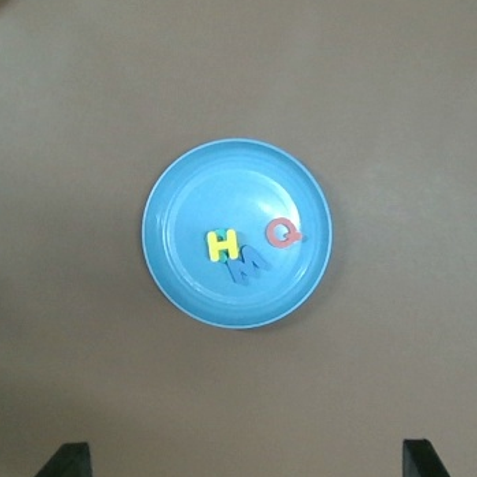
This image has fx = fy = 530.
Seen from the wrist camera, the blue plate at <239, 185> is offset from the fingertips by 3.2 centimetres to the left.
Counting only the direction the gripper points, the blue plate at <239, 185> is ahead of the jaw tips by 41.4 centimetres.
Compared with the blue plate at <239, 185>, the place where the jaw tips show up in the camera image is lower.
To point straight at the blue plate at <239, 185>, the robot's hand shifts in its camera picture up.
